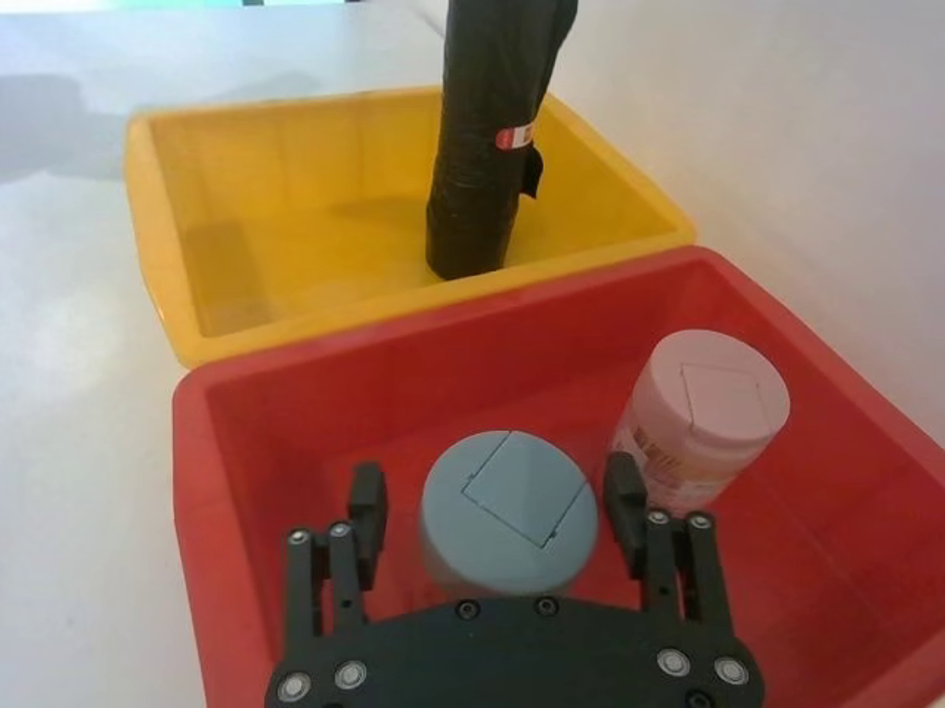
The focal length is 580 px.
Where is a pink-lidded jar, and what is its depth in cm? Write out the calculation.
Position in the image: (710, 401)
Edge pixels: (644, 368), (744, 468)
Span in pixels = √((744 - 644)² + (468 - 368)²) = 141 px
Physical span ≈ 4.7 cm
Distance = focal length · physical span / span in pixels = 580 · 4.7 / 141 = 19.3 cm
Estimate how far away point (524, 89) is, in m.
0.258
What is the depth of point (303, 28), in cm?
55.0
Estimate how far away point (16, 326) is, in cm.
28.3
